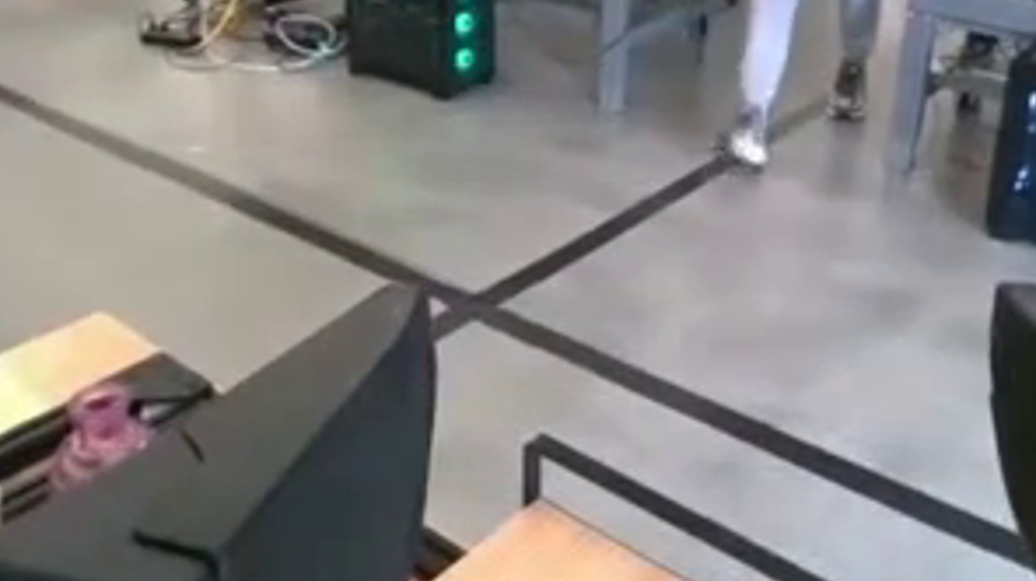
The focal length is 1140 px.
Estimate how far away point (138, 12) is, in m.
4.604
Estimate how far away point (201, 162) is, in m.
3.261
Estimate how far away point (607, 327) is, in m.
2.501
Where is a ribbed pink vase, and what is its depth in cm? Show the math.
Position in the image: (92, 418)
Edges: (54, 455), (130, 412)
Size in pixels = sqrt((130 - 54)^2 + (455 - 412)^2) = 87 px
Real size ≈ 4.6 cm
Distance = focal length * real size / size in pixels = 1140 * 4.6 / 87 = 60.3 cm
